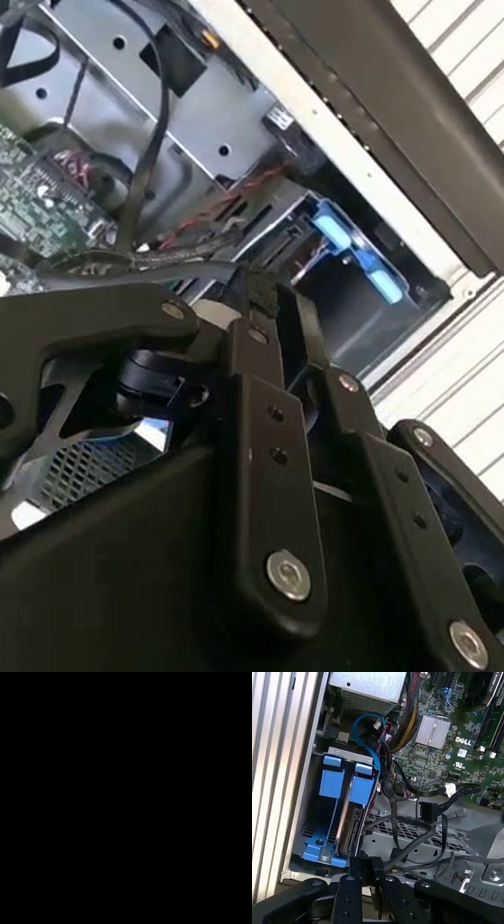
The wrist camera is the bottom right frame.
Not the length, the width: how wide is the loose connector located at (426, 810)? 13 millimetres
